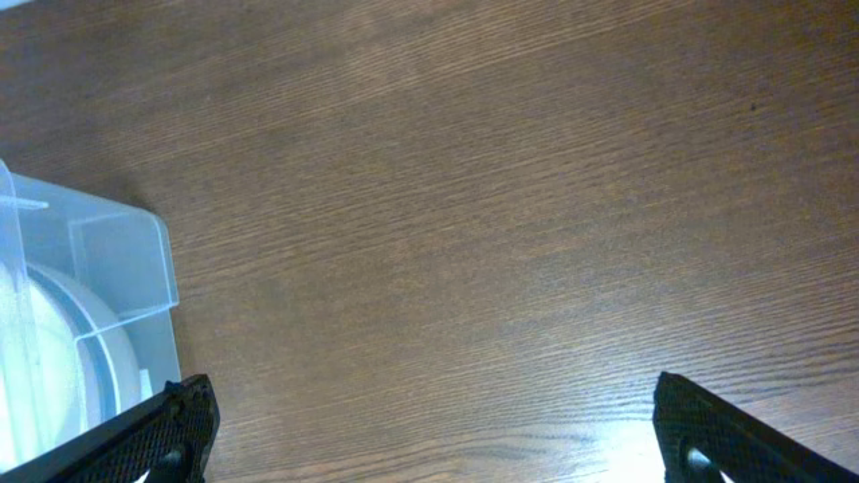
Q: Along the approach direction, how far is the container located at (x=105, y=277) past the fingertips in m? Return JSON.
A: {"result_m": 0.211}
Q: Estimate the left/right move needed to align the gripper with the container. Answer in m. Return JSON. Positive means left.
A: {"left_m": 0.243}
